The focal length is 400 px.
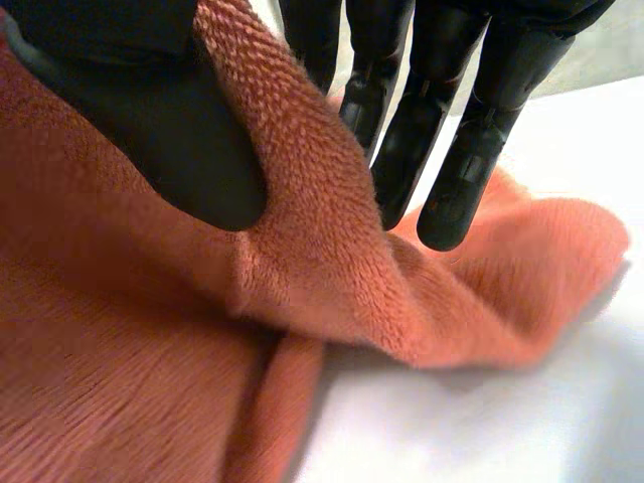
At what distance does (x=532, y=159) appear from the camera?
42.7 cm

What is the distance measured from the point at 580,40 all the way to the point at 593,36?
14 mm

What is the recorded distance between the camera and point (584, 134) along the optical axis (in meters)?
0.428

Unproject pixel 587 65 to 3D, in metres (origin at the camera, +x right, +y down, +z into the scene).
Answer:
(0.364, -0.234, 0.532)

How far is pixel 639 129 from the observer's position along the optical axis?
39.1cm

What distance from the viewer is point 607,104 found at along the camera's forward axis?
470 mm

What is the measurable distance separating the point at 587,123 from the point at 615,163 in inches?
4.58

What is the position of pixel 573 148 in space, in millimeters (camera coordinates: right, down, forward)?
(266, -94, 411)

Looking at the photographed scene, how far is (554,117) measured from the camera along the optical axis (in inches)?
19.65

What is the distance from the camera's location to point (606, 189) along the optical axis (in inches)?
13.03

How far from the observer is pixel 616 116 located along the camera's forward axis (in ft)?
1.428

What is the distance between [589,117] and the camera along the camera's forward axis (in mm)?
459

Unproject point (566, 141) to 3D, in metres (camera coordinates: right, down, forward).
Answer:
(0.272, -0.106, 0.431)

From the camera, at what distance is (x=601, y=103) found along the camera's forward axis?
0.479 meters
